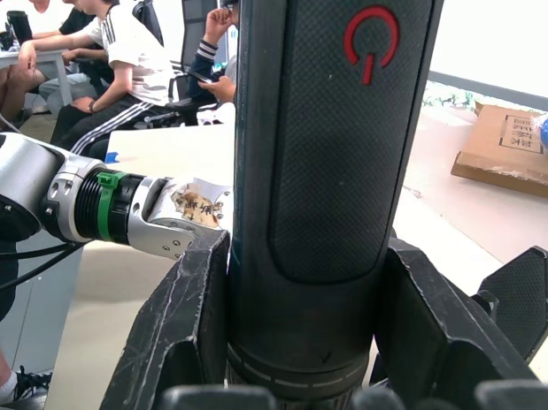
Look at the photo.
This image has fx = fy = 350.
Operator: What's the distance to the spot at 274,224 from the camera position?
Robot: Looks like 2.5 in.
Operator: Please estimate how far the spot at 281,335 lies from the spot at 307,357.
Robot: I'd say 0.3 in.
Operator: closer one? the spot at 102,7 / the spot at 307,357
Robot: the spot at 307,357
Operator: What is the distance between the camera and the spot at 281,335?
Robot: Approximately 2.9 in.
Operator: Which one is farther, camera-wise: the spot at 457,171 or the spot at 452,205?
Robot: Looks like the spot at 457,171.
